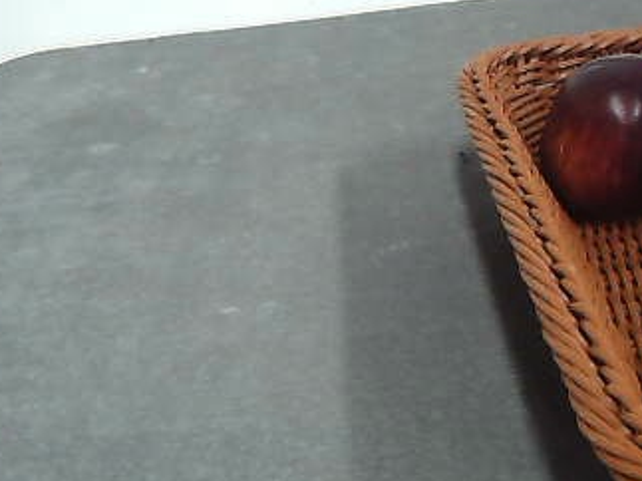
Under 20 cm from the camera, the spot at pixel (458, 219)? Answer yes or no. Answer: No.
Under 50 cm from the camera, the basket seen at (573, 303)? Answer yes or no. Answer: Yes.
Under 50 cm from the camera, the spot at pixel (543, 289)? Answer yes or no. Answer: Yes.
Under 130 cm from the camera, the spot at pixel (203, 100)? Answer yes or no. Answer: Yes.
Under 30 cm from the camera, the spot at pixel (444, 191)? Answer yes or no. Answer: No.
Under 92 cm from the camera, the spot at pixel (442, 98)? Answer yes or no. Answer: Yes.
